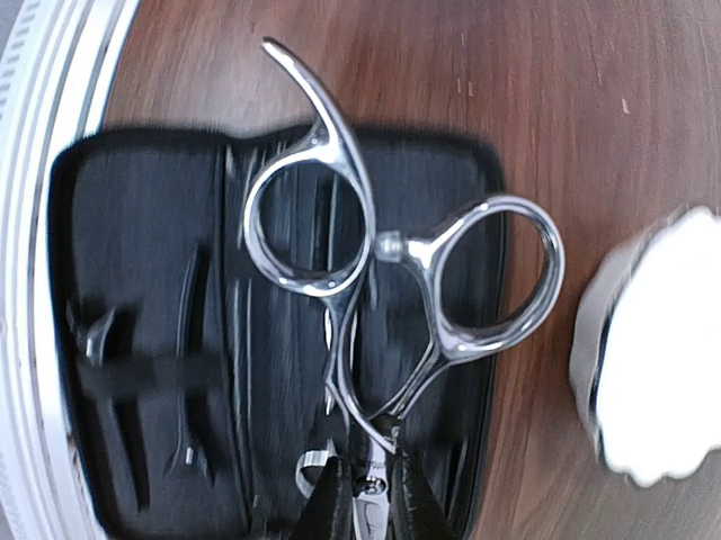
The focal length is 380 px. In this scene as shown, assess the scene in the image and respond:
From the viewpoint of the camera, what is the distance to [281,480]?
16.9cm

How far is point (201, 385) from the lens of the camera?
0.511 feet

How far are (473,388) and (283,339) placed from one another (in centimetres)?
8.9

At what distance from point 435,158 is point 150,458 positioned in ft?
0.657

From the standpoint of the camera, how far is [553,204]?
0.557 feet

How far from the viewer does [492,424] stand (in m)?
0.176

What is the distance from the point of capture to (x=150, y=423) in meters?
0.153

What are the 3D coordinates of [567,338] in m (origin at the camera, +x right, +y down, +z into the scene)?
(0.102, 0.036, 0.174)

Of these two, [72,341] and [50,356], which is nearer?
[72,341]

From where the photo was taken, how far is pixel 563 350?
0.571ft

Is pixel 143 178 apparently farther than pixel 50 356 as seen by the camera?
No

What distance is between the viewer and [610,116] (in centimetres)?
16.6

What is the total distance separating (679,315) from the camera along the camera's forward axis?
0.426 feet

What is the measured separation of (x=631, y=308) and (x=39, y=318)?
0.313 m

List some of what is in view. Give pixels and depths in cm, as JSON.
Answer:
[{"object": "open black case", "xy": [136, 249], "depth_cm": 15.1}]

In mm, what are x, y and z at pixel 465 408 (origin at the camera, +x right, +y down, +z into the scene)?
(46, 65, 165)

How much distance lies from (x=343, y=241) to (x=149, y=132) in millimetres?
108

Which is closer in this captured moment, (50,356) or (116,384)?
(116,384)
